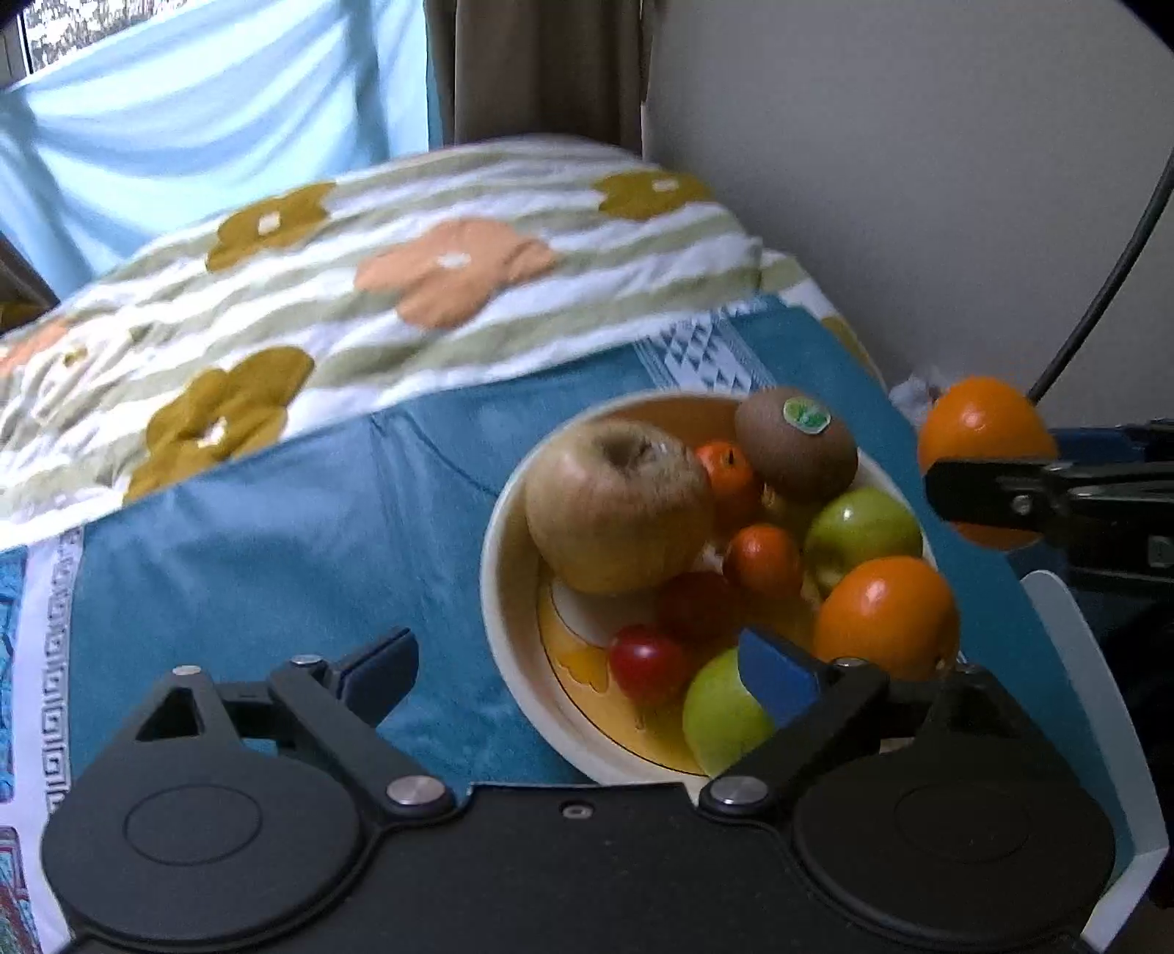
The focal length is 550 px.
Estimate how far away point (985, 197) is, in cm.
51.6
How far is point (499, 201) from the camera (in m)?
0.858
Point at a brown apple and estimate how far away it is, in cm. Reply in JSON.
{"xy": [616, 506], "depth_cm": 19.8}
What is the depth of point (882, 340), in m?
0.837
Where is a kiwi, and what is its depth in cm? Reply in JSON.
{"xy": [796, 440], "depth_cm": 22.5}
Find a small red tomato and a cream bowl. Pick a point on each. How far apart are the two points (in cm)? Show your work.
Small red tomato: at (646, 664), depth ≈ 20.3 cm
Cream bowl: at (513, 514), depth ≈ 23.4 cm
Difference in the image plane ≈ 7.8 cm
Depth difference = 23.4 - 20.3 = 3.1 cm
Distance = sqrt(difference in the image plane^2 + depth difference^2) = sqrt(7.8^2 + 3.1^2) = 8.4 cm
